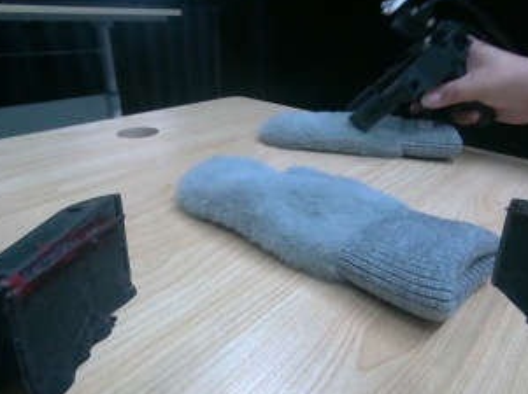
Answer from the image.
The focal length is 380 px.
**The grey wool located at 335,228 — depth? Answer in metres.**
0.230 m

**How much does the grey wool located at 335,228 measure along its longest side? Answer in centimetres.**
21.0 cm

